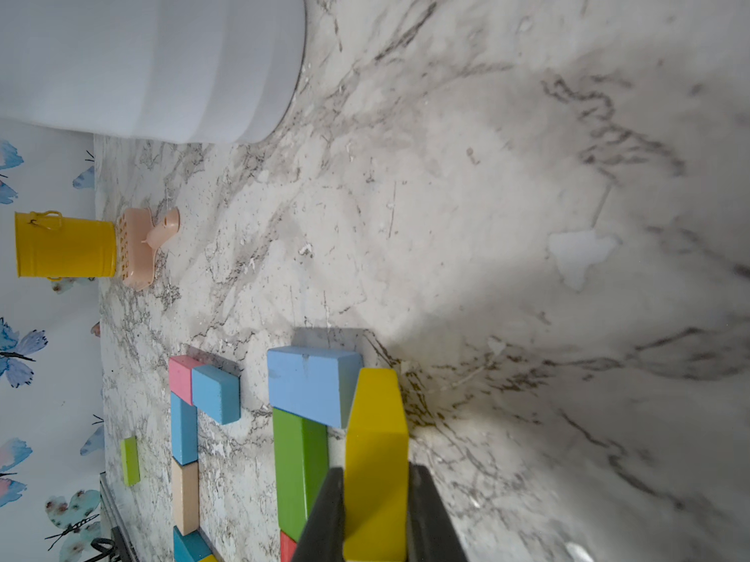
<question>gripper-frame offset to the yellow block at (x=375, y=456)? Use a full sentence.</question>
<answer>Seen from the gripper's frame, the fingertips reach the yellow block at (x=375, y=456) by moving 0.1 cm to the right, 1.7 cm up and 0.4 cm back.</answer>
